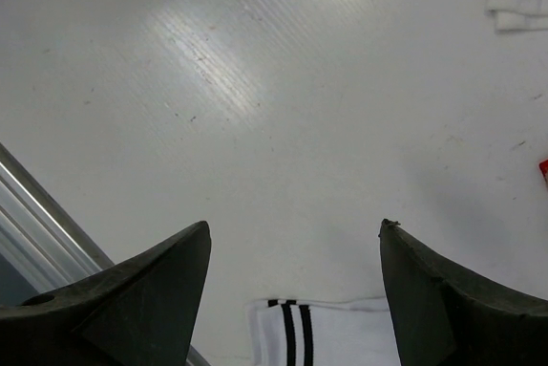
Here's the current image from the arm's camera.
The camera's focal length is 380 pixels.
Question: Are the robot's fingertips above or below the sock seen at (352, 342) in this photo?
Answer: above

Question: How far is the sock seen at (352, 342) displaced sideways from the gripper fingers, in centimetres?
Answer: 4.8 centimetres right

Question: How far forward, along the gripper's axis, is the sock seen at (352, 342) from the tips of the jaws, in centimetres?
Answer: 3.0 centimetres

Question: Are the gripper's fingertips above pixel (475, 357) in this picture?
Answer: yes

